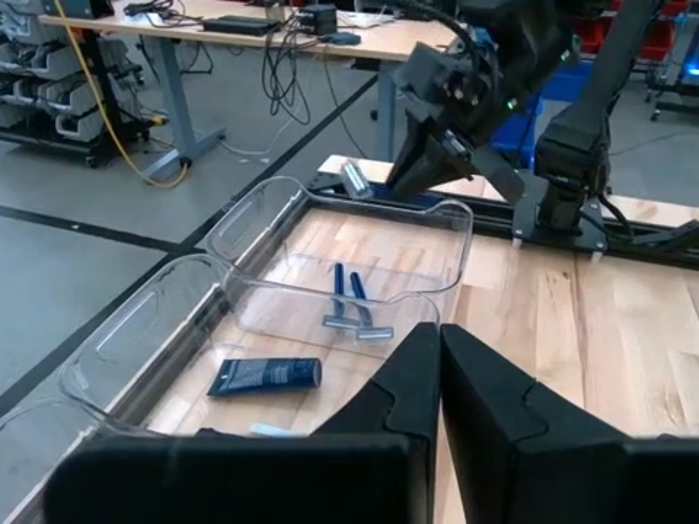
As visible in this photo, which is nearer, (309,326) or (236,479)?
(236,479)

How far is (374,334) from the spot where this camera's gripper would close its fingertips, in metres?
0.394

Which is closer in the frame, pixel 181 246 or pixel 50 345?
pixel 50 345

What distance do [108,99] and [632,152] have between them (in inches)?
121.78

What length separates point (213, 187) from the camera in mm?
2537

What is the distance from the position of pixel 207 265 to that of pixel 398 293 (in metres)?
0.216

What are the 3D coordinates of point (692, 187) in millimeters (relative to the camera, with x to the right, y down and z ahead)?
(1942, -427, 2473)

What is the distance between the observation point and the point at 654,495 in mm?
32

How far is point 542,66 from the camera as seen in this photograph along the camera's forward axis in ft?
1.230

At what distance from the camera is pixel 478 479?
0.074m

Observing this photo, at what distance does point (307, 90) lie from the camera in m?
3.713

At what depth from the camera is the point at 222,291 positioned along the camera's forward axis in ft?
1.757

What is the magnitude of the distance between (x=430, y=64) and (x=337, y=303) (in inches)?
9.72

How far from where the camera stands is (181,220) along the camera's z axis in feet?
7.528

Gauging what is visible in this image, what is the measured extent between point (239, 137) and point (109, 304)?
1542 mm

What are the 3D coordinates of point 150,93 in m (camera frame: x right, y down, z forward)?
(-1.405, -1.199, 3.508)

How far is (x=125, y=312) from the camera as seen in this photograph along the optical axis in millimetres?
406

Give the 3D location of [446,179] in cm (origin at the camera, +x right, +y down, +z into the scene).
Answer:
(9.2, -7.8, 44.0)

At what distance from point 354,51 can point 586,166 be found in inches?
58.37

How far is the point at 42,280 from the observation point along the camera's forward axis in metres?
1.965

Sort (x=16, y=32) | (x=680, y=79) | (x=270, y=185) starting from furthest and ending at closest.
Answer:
(x=680, y=79) → (x=16, y=32) → (x=270, y=185)

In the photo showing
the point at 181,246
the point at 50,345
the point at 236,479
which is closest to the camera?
the point at 236,479

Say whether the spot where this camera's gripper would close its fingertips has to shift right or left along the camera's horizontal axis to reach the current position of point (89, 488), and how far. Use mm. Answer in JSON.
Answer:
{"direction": "left", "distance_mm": 41}

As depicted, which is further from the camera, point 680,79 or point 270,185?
point 680,79

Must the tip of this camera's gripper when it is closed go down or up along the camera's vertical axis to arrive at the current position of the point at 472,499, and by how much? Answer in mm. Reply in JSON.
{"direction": "down", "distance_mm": 21}

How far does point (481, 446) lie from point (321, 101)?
12.101ft

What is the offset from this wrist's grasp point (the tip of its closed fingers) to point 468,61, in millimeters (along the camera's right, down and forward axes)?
(74, -181, 263)
